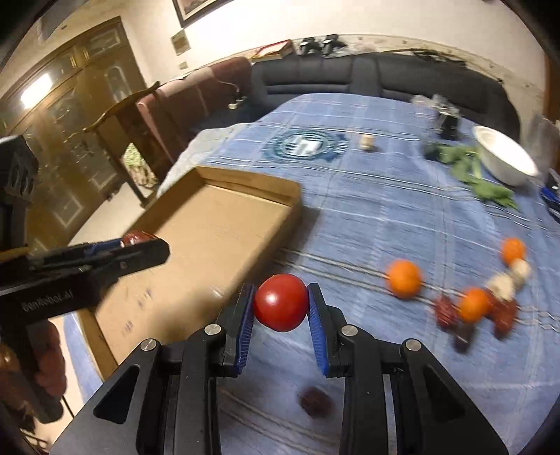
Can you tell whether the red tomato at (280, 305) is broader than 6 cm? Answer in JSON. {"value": false}
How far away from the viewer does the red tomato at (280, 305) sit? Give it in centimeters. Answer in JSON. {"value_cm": 10}
